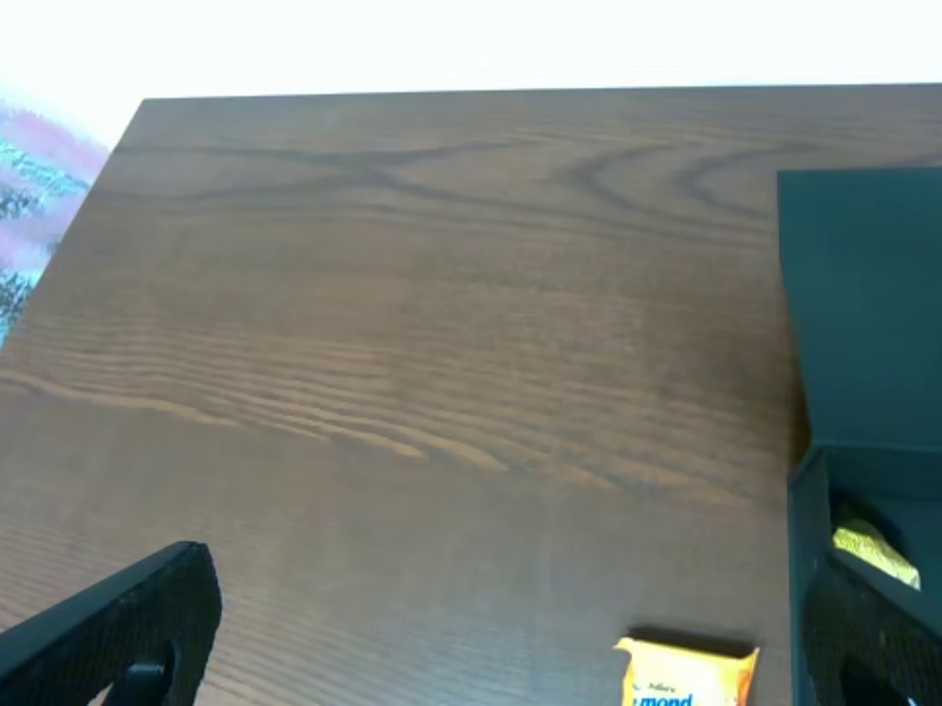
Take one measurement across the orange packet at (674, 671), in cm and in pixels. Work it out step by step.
Physical span ≈ 6.6 cm
Opposite edges: (627, 671), (752, 671)
Span in pixels = 752 - 627 = 125 px
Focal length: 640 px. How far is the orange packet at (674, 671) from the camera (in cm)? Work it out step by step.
Depth = focal length * physical span / span in pixels = 640 * 6.6 / 125 = 33.8 cm
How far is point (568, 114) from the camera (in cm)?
56.1
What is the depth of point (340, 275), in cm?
54.2
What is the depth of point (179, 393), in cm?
52.7
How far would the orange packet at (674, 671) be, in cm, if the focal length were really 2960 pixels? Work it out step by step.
Depth = focal length * physical span / span in pixels = 2960 * 6.6 / 125 = 156.3 cm
